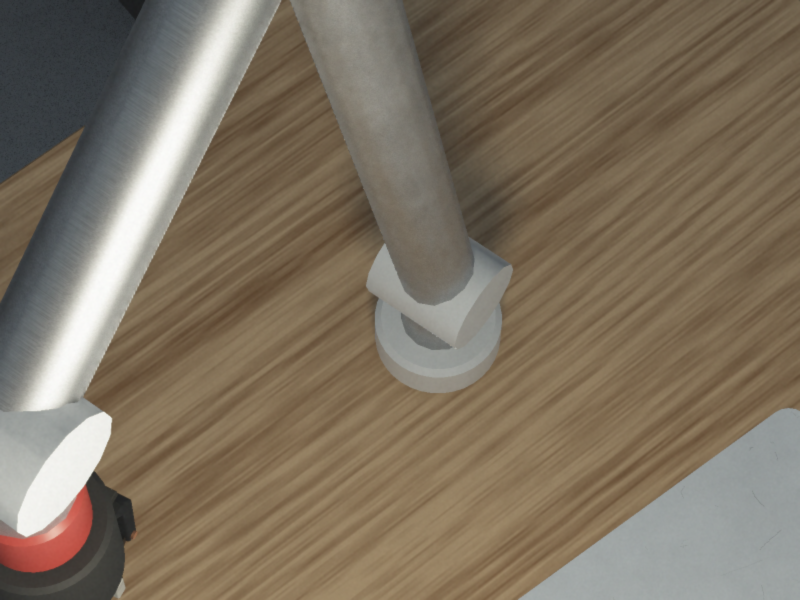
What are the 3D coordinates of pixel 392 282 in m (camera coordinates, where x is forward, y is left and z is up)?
(1.540, 0.004, 0.011)

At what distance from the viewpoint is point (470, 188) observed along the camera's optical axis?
1.687m

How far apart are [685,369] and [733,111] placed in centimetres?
19.0

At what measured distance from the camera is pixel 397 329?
1610 mm

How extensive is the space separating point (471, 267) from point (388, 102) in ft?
1.100

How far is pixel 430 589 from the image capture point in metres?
1.578

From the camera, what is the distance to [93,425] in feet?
3.444

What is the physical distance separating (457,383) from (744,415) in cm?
18.3

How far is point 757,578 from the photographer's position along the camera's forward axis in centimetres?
158.0

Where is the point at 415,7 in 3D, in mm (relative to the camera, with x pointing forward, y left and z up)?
(1742, -11, 199)

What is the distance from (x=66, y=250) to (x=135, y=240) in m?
0.027

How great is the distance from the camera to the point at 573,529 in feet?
5.229

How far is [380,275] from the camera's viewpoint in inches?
60.71

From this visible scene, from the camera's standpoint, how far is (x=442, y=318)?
5.026 ft

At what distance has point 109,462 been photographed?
1.612m

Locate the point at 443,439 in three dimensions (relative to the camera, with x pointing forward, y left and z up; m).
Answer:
(1.618, -0.027, -0.088)

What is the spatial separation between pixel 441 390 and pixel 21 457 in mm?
620

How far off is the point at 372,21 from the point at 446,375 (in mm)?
531
